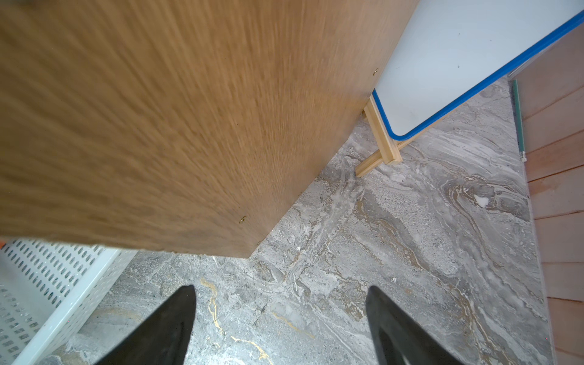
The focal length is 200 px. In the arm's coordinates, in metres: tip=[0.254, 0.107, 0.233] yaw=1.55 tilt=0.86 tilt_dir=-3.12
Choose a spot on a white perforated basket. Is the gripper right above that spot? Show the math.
White perforated basket: pixel (57, 279)
Going straight down, the gripper lands at: (289, 280)
Offset right in the image ≈ -0.357 m
Offset up in the image ≈ -0.003 m
Image right, in the arm's axes = (cos(yaw), sin(yaw)) = (cos(1.55), sin(1.55)) = (0.021, 1.000)
Image up, in the arm's axes = (-sin(yaw), cos(yaw)) = (-1.000, 0.021)
Move = offset right · image right + offset up · image up = -0.357 · (0.021, 1.000) + (-0.003) · (-1.000, 0.021) = (-0.004, -0.357) m
Target = tip + move = (0.254, 0.107) + (-0.004, -0.357) = (0.250, -0.250) m
Distance to move = √((-0.004)² + (-0.357)²) = 0.357 m
Lined up (within 0.02 m)? 0.357 ≥ 0.02, so no
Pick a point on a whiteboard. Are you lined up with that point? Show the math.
Whiteboard: pixel (463, 38)
Going straight down, the gripper lands at: (289, 280)
Offset right in the image ≈ 0.179 m
Offset up in the image ≈ 0.213 m
Image right, in the arm's axes = (cos(yaw), sin(yaw)) = (cos(1.55), sin(1.55)) = (0.021, 1.000)
Image up, in the arm's axes = (-sin(yaw), cos(yaw)) = (-1.000, 0.021)
Move = offset right · image right + offset up · image up = 0.179 · (0.021, 1.000) + 0.213 · (-1.000, 0.021) = (-0.209, 0.183) m
Target = tip + move = (0.254, 0.107) + (-0.209, 0.183) = (0.045, 0.290) m
Distance to move = √((-0.209)² + 0.183²) = 0.278 m
Lined up (within 0.02 m)? 0.278 ≥ 0.02, so no
